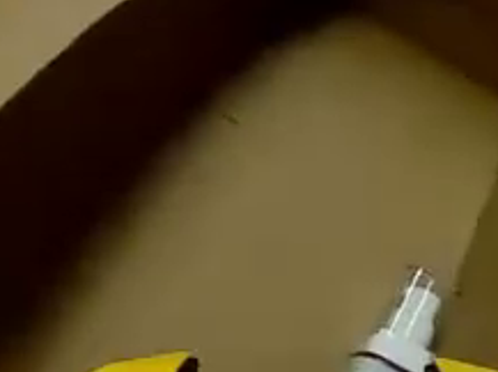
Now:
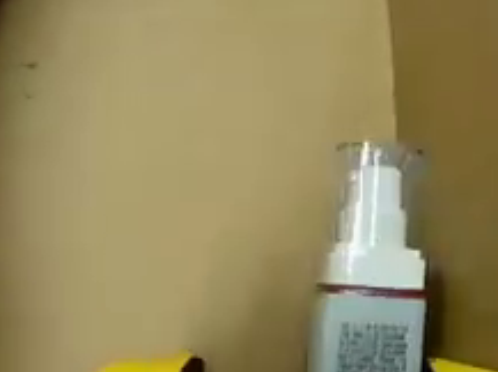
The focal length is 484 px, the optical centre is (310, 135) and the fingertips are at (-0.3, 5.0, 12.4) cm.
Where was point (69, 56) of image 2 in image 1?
[259, 136]
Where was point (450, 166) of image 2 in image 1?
[476, 313]
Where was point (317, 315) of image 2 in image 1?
[358, 365]
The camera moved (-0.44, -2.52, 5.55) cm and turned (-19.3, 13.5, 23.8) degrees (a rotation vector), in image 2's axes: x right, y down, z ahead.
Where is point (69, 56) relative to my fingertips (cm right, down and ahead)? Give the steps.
Same point in image 1: (259, 136)
Lens distortion: too large to triangulate
Depth by eye ≈ 14.6 cm
Right of the camera ≈ -8.0 cm
Down from the camera ≈ -2.6 cm
From the fingertips = (right, down, depth) - fingertips = (-8.0, -2.6, 14.6) - (-0.3, 5.0, 12.4) = (-7.7, -7.6, 2.2) cm
Would closing now pinch that exact spot? no
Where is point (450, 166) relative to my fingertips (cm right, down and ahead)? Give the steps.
Same point in image 1: (476, 313)
Lens distortion: too large to triangulate
Depth by eye ≈ 13.1 cm
Right of the camera = (x - centre x) · depth / focal length = (450 - 310) · 13.1 / 484 = 3.8 cm
Down from the camera = (y - centre y) · depth / focal length = (166 - 135) · 13.1 / 484 = 0.8 cm
From the fingertips = (right, down, depth) - fingertips = (3.8, 0.8, 13.1) - (-0.3, 5.0, 12.4) = (4.1, -4.2, 0.7) cm
Would closing now pinch that exact spot? no
